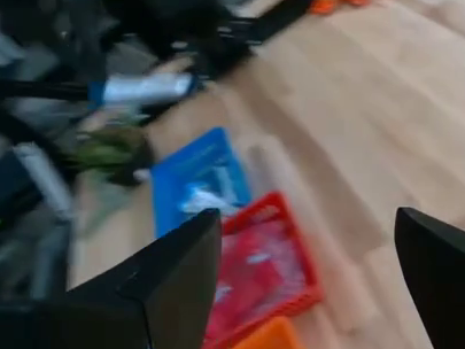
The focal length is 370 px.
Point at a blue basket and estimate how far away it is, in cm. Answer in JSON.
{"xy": [191, 165], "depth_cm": 51.2}
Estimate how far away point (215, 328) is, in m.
0.335
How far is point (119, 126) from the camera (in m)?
0.554
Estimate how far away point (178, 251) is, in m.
0.075
